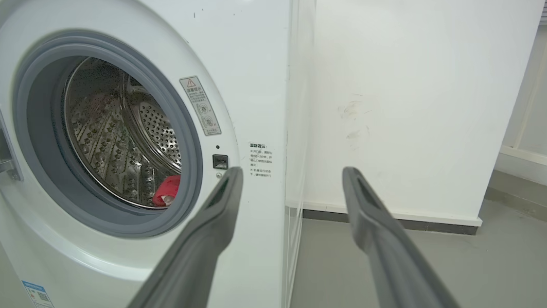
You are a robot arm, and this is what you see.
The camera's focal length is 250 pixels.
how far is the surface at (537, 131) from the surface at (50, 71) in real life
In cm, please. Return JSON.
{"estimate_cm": 177.2}
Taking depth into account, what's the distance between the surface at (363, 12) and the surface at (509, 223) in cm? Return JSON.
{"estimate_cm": 106.2}
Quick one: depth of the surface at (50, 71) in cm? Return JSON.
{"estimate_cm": 42.2}
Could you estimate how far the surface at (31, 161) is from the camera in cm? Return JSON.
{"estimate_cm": 46.4}
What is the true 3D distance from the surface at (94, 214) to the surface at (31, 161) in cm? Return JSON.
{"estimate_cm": 14.0}
